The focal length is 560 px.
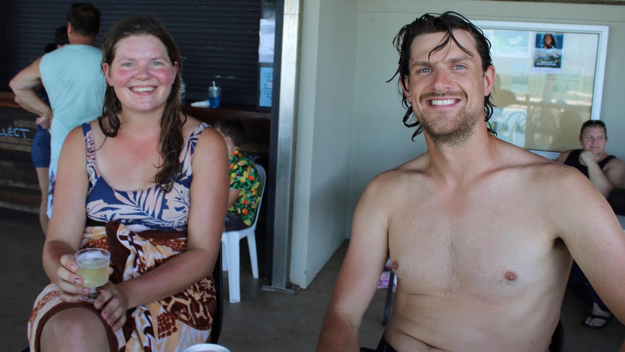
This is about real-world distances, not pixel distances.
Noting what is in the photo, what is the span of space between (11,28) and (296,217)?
4.38 metres

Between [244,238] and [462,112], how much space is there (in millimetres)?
3892

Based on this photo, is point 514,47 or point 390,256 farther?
point 514,47

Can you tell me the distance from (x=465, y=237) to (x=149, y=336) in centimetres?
102

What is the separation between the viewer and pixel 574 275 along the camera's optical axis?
3695 mm

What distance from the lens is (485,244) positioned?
1604 mm

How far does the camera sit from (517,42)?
4.48m

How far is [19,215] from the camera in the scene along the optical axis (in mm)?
5523

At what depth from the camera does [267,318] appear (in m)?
3.48

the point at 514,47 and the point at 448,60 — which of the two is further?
the point at 514,47

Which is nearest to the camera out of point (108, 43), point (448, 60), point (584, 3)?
point (448, 60)

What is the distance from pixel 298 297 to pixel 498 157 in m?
2.38

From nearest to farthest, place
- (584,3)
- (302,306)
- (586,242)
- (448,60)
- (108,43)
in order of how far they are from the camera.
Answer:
(586,242) < (448,60) < (108,43) < (302,306) < (584,3)

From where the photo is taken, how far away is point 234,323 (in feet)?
11.2

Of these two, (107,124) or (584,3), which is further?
(584,3)

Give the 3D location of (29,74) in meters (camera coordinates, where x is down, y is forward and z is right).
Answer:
(-0.65, 3.62, -1.83)

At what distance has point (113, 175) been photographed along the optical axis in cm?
202

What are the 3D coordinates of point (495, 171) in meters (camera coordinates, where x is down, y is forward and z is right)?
(-0.01, 1.67, 0.55)

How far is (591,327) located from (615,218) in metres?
2.36

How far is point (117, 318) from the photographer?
5.42ft

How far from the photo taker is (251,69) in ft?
17.5

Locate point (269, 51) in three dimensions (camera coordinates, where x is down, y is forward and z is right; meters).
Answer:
(-1.03, 4.63, -0.36)

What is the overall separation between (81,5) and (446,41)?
2615 millimetres
